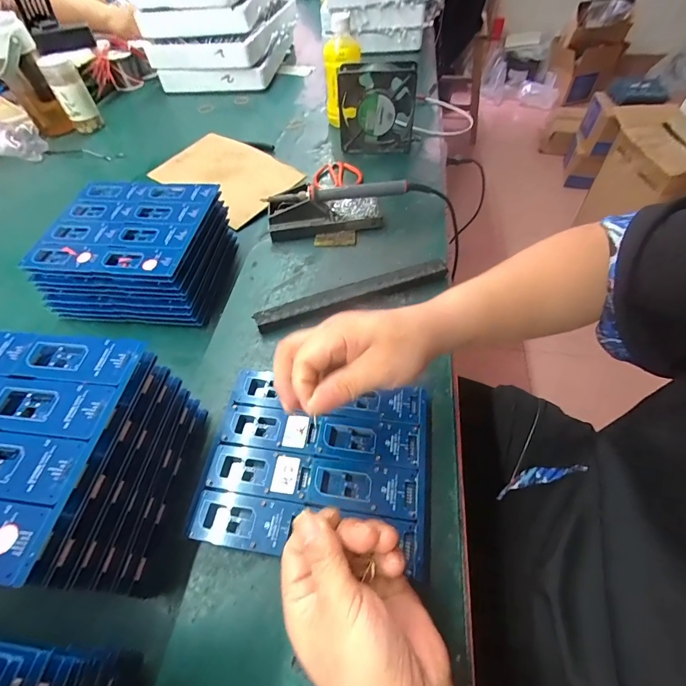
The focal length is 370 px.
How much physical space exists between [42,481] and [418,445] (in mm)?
276

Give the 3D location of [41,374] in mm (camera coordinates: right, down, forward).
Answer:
(-226, 24, 266)

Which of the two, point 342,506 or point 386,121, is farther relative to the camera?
point 386,121

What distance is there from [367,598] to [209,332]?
0.332m

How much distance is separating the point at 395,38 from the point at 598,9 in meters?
1.627

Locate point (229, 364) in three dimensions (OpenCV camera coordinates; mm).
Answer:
(-128, 25, 408)

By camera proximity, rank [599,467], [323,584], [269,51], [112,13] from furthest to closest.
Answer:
[112,13] > [269,51] > [599,467] > [323,584]

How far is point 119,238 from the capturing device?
42.3 centimetres

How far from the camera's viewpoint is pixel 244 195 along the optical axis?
590 mm

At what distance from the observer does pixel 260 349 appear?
0.414 meters

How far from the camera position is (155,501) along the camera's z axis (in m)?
0.300

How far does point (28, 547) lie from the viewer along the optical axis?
0.637ft

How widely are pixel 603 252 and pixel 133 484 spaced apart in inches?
17.01

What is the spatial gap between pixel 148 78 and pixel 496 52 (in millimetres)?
2116

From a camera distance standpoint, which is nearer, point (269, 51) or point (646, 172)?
point (269, 51)

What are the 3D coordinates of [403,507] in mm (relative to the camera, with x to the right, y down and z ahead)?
(49, 135, 295)

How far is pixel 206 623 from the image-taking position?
0.265 metres

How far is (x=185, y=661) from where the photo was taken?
0.832 ft

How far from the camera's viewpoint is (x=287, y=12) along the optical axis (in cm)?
90.6

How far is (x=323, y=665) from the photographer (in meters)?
0.185

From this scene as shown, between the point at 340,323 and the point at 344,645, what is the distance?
0.610 ft

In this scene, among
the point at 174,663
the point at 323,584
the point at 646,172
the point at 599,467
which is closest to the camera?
the point at 323,584

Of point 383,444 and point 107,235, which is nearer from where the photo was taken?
point 383,444
